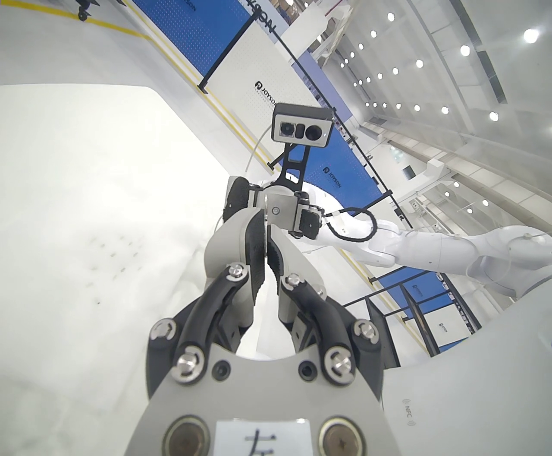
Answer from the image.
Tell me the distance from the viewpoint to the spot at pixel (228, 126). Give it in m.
Somewhere near 2.823 m.
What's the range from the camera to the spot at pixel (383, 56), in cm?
About 586.1 cm from the camera.
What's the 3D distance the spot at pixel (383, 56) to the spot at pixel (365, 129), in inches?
That's roughly 84.4 in.
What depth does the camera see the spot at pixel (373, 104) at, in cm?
Estimated at 719.2 cm.
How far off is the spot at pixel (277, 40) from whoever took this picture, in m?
It's 2.351 m away.
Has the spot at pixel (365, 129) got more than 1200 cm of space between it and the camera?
No.
